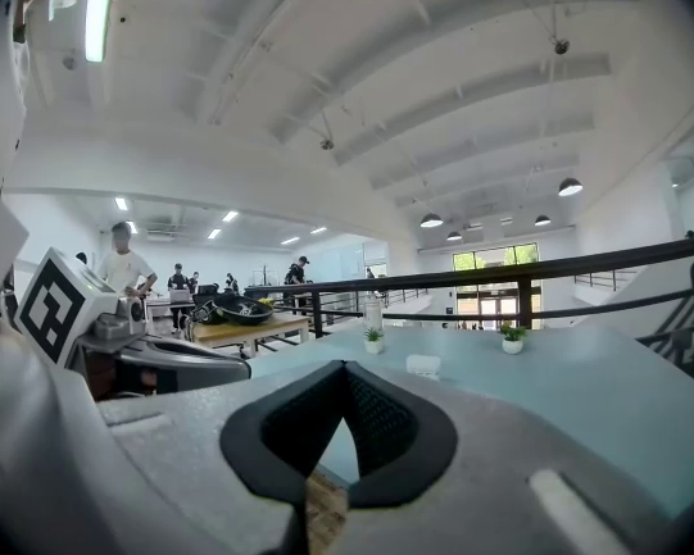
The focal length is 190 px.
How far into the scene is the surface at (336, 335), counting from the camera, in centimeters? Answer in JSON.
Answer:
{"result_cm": 92.2}
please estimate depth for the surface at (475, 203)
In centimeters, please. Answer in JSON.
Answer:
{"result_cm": 519.5}
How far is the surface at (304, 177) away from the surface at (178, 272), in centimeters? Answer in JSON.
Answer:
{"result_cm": 371.0}
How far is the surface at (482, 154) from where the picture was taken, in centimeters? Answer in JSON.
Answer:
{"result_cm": 334.6}
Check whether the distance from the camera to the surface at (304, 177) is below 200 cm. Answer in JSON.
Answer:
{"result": false}
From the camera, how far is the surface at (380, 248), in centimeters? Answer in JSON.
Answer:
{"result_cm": 579.1}
